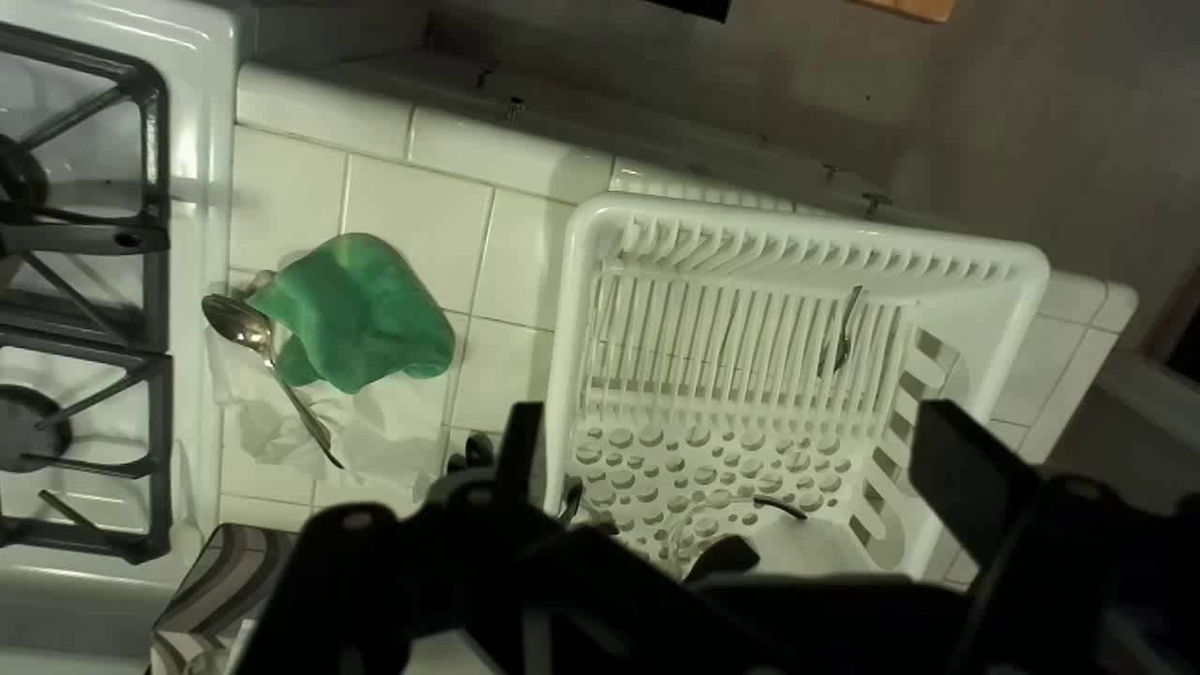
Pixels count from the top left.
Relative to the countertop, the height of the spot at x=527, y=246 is 0 mm.
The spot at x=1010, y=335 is 114 mm above the countertop.
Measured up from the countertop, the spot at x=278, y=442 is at 26 mm.
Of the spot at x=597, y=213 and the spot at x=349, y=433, the spot at x=349, y=433 is lower.
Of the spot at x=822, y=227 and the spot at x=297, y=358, the spot at x=822, y=227 is higher.
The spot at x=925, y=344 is 37 mm above the countertop.
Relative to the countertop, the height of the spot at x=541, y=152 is 0 mm.
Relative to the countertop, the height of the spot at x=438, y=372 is 15 mm.
